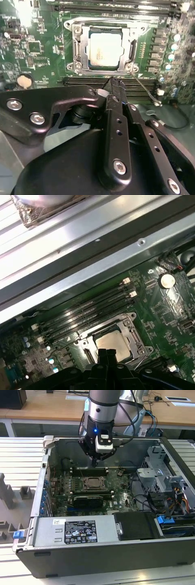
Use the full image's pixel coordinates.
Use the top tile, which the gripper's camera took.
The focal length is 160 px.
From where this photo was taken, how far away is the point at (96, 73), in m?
around 0.234 metres
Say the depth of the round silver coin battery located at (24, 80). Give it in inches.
around 9.2 inches
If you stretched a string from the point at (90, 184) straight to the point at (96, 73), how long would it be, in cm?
around 18.7 centimetres
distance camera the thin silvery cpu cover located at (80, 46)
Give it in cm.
around 20.7 centimetres
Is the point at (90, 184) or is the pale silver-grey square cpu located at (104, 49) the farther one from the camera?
the pale silver-grey square cpu located at (104, 49)
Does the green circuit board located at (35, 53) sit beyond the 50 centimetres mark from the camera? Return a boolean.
false
